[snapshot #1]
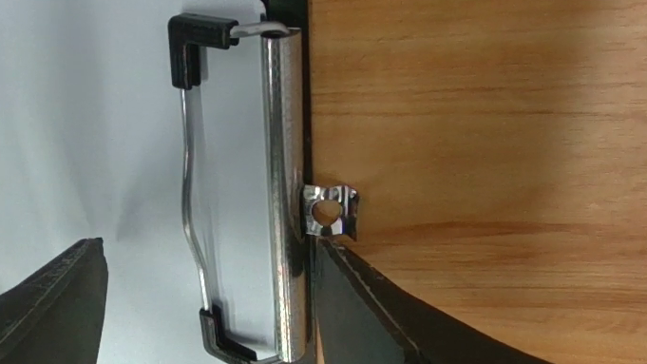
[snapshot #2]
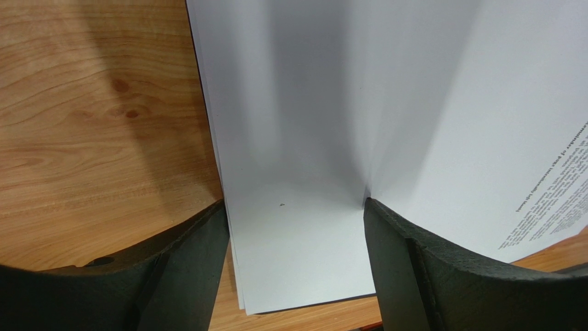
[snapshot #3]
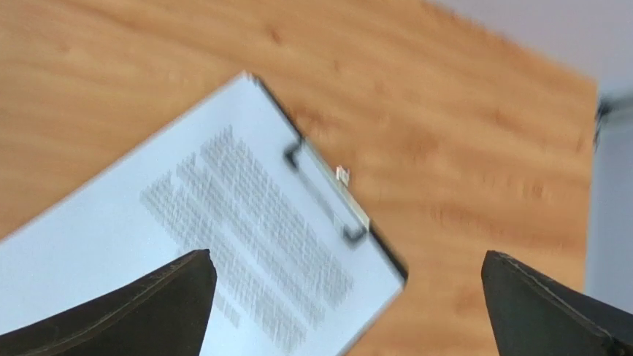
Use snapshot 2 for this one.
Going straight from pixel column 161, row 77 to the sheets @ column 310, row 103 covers 2.2 inches.
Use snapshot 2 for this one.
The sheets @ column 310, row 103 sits 4.9 inches from the camera.
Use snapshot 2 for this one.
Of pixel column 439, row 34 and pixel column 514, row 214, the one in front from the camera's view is pixel column 439, row 34.
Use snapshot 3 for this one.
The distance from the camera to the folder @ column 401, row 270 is 16.1 inches.
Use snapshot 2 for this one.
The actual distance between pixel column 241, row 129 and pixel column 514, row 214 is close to 8.5 inches.
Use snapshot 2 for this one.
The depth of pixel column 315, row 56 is 4.4 inches.
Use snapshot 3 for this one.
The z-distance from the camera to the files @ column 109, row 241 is 12.5 inches.
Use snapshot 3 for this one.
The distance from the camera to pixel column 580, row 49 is 18.6 inches.
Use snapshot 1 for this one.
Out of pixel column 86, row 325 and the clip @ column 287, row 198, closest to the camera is pixel column 86, row 325.
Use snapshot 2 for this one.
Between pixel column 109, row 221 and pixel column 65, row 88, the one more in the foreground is pixel column 65, row 88.
